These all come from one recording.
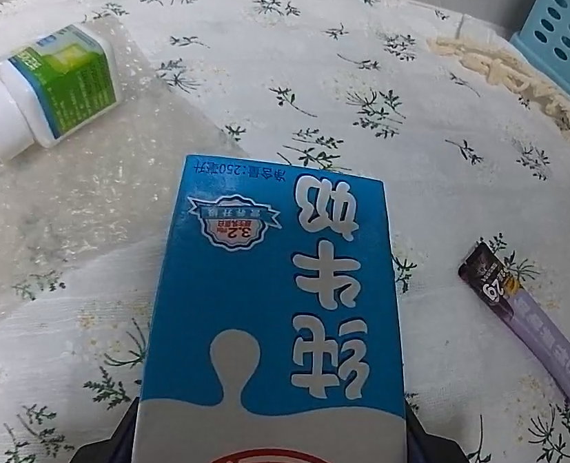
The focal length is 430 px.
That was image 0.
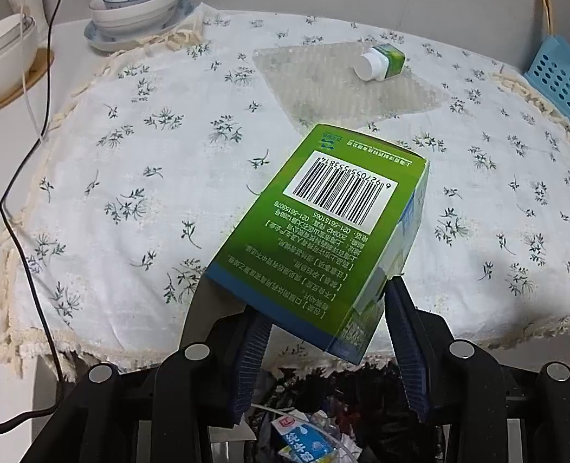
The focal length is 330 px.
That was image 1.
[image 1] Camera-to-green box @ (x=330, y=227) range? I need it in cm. 10.4 cm.
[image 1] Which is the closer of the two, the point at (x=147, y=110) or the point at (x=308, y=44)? The point at (x=147, y=110).
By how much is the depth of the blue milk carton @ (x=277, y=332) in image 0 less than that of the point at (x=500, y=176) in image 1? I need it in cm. 25.1 cm.
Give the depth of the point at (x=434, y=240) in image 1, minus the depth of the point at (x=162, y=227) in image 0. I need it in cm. 12.5 cm.
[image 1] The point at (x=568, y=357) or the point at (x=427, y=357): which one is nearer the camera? The point at (x=427, y=357).
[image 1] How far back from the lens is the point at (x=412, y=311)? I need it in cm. 9.5 cm.
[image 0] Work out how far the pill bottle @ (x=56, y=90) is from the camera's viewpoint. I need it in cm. 15.6 cm.
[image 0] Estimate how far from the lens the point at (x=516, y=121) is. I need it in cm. 27.1 cm.
